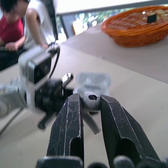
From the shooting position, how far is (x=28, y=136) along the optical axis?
294 mm

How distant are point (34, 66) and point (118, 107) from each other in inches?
5.75

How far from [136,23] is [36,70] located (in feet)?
1.734

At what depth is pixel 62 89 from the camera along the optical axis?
0.242 meters

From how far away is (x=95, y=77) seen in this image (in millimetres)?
202

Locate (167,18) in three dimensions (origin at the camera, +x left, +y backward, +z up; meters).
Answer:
(-0.293, -0.482, 0.231)

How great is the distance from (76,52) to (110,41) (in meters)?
0.148

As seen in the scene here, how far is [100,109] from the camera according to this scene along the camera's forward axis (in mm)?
95

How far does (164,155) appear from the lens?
20.4cm

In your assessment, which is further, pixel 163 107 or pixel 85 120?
pixel 163 107

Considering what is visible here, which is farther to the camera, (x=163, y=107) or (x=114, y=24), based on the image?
(x=114, y=24)

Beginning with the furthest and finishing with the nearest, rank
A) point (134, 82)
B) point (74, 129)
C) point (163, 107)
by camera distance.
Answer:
point (134, 82), point (163, 107), point (74, 129)

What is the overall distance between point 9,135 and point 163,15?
622 millimetres

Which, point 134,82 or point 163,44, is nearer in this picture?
point 134,82

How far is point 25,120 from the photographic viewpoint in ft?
1.086

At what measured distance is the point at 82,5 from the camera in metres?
1.120

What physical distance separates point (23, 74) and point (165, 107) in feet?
0.874

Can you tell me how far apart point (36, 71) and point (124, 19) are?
532 mm

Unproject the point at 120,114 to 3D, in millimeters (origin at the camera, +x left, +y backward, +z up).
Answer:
(-19, -71, -16)

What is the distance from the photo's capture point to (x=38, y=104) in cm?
22.9

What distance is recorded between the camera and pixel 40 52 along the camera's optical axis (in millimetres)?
204

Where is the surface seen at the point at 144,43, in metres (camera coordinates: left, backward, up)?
(-0.197, -0.447, 0.133)

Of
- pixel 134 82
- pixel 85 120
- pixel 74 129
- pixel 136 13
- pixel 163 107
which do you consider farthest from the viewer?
pixel 136 13
